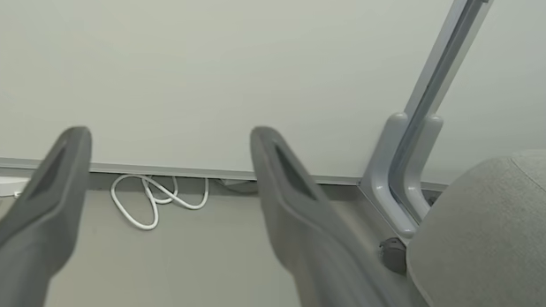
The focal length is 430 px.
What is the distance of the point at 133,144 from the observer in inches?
30.19

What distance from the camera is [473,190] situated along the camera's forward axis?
63.2 centimetres

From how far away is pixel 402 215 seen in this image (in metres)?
0.926

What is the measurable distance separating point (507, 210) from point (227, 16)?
45.9 centimetres

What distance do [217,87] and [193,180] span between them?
26.3 cm

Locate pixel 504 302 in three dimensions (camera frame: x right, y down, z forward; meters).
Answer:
(0.255, 0.166, 0.553)

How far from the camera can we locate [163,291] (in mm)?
684

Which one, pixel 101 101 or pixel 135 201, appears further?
pixel 135 201

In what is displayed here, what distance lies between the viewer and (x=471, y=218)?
0.614 m

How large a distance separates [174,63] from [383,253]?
0.527 meters

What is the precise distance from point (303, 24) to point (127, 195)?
1.528ft

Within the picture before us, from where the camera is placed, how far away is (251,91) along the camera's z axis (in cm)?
77.6

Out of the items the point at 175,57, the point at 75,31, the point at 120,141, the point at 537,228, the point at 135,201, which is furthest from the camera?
the point at 135,201

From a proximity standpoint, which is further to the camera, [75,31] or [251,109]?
[251,109]

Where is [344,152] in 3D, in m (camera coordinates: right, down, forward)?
(0.141, -0.004, 0.925)

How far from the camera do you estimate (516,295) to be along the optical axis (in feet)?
1.774

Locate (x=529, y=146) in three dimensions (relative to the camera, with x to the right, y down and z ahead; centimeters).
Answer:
(55.2, -2.0, 105.3)

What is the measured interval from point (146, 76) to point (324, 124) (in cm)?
36.0

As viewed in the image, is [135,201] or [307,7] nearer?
[307,7]

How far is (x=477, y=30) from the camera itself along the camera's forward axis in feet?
2.746

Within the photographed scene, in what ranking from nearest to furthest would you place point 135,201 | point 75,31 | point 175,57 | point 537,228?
point 537,228 < point 75,31 < point 175,57 < point 135,201

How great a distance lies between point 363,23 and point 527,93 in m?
0.415

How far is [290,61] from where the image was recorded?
76.2 cm
